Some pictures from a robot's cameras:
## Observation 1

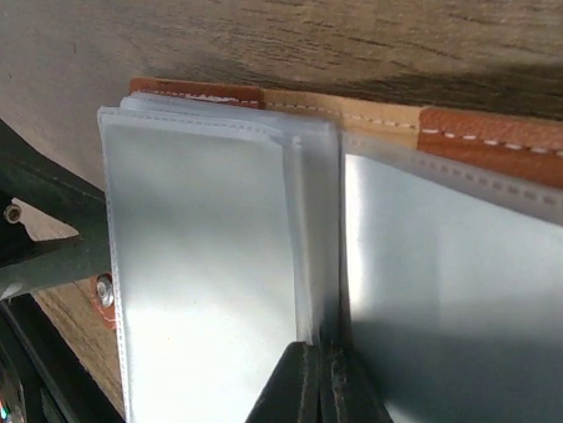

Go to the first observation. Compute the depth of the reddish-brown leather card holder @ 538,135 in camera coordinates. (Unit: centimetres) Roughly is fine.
6 centimetres

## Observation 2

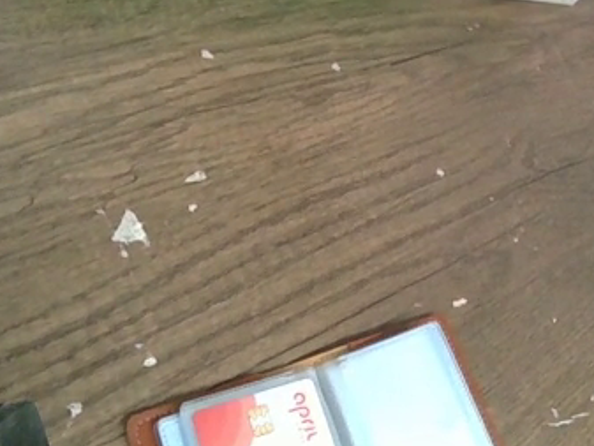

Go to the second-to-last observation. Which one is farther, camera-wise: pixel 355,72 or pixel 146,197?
Pixel 146,197

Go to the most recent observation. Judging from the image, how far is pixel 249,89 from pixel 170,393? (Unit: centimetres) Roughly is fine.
16 centimetres

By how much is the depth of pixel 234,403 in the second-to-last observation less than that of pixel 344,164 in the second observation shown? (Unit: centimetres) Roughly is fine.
26 centimetres

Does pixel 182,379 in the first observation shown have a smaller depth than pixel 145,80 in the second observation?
Yes

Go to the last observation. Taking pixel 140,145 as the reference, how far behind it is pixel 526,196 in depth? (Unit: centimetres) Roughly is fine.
7 centimetres

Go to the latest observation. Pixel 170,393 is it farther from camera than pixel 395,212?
No

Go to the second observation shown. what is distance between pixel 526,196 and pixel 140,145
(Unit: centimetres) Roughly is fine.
23 centimetres

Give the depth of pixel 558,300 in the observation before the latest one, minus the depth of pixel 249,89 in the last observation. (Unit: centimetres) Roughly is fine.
-31 centimetres

